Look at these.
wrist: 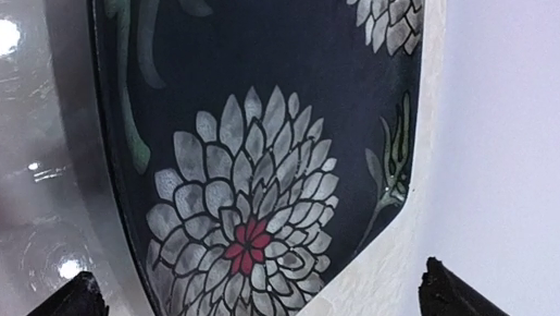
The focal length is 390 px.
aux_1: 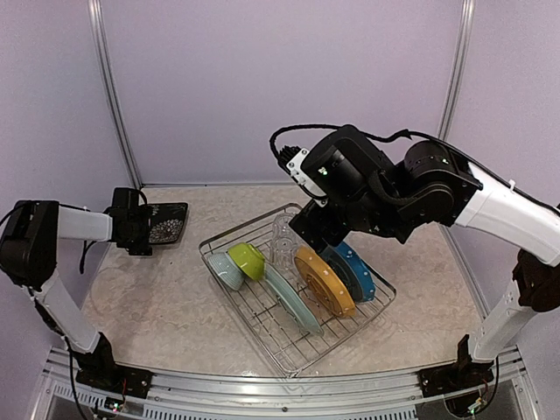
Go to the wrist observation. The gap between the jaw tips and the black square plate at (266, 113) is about 7.6 cm.
